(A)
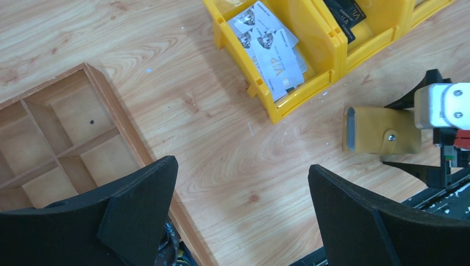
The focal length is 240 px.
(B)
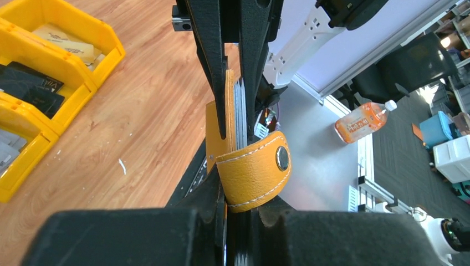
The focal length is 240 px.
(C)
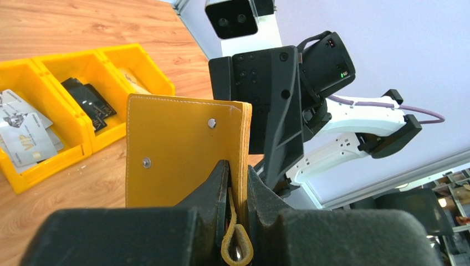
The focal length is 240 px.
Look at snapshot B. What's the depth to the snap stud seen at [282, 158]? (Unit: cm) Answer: I'd say 8.8 cm.
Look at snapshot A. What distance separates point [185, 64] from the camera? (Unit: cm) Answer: Around 35.9 cm.
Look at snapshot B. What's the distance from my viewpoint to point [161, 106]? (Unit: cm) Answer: The depth is 56.3 cm.
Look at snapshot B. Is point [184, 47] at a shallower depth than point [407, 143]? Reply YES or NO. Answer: YES
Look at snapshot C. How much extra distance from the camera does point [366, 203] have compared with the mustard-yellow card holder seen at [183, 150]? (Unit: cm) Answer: Roughly 227.0 cm.
